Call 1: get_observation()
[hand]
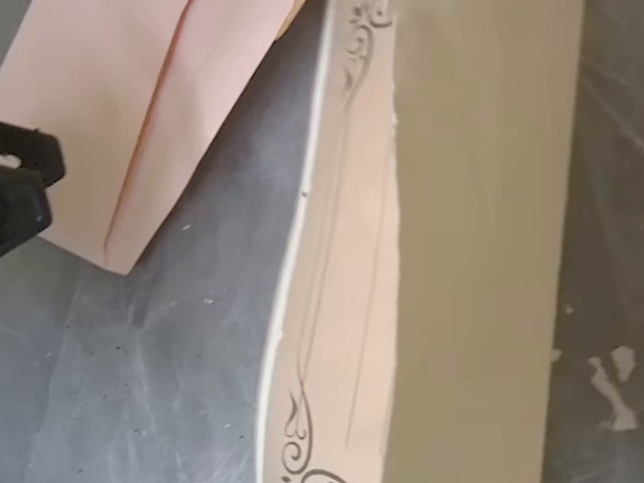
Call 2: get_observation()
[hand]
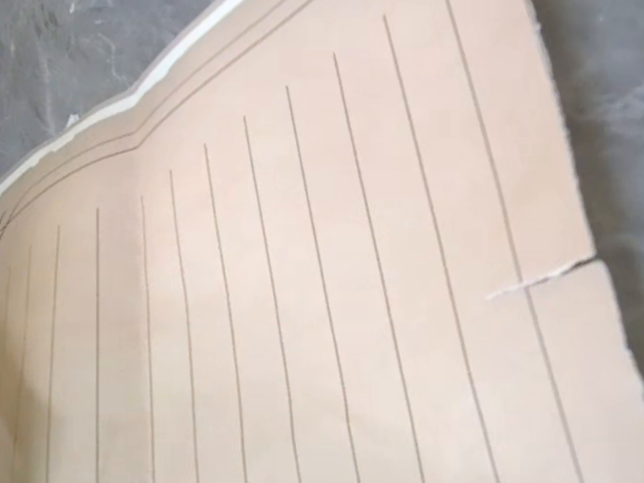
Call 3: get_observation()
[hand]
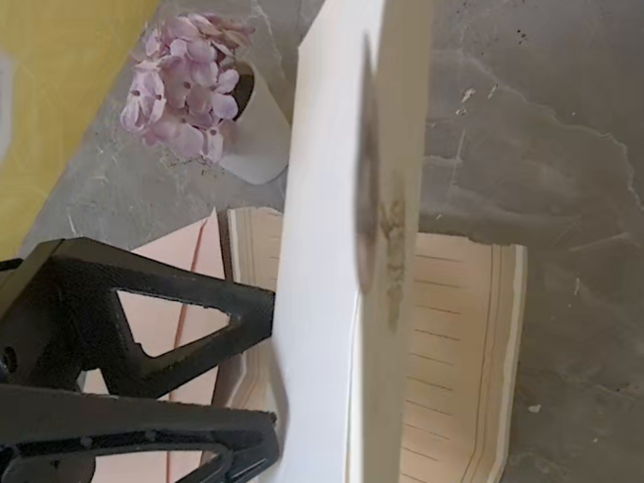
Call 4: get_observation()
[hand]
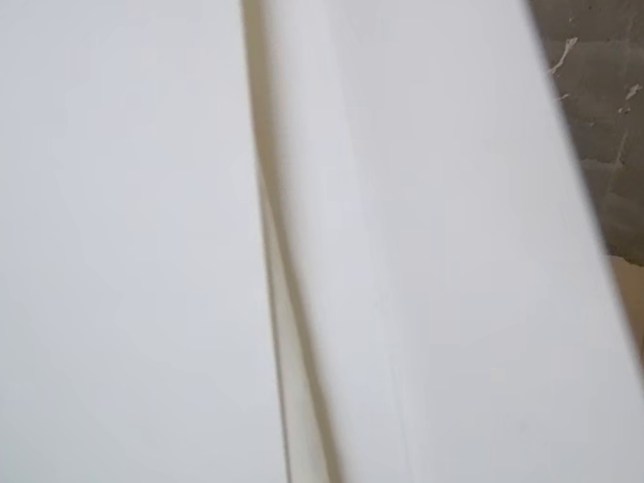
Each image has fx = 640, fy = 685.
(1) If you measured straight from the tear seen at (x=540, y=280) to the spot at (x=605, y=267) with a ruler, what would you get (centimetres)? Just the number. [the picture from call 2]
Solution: 1.0
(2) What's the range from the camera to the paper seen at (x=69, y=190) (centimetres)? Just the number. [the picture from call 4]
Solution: 9.3
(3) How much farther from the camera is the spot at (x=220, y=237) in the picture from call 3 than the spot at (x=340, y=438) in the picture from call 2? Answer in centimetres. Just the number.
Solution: 37.7
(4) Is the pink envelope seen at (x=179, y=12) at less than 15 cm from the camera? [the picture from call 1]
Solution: Nope.
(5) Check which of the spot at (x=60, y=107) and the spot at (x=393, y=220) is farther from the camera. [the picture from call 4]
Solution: spot at (x=60, y=107)
